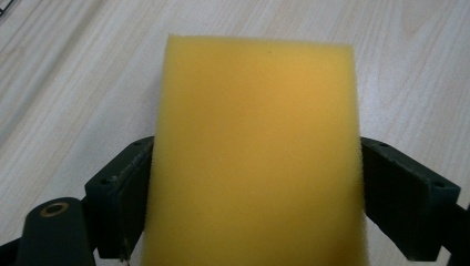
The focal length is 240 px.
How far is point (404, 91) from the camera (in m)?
0.120
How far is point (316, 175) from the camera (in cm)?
7.3
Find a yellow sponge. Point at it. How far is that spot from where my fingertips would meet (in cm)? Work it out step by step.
Where the fingertips would meet: at (255, 149), depth ≈ 11.4 cm
Yellow sponge: at (255, 194), depth ≈ 7.1 cm
Forward = object depth - fingertip depth = 7.1 - 11.4 = -4.3 cm
Right of the fingertips ≈ -0.4 cm
Down from the fingertips ≈ 1.1 cm
Total distance = sqrt(forward^2 + right^2 + down^2) = sqrt((-4.3)^2 + (-0.4)^2 + 1.1^2) = 4.5 cm
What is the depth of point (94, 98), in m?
0.113
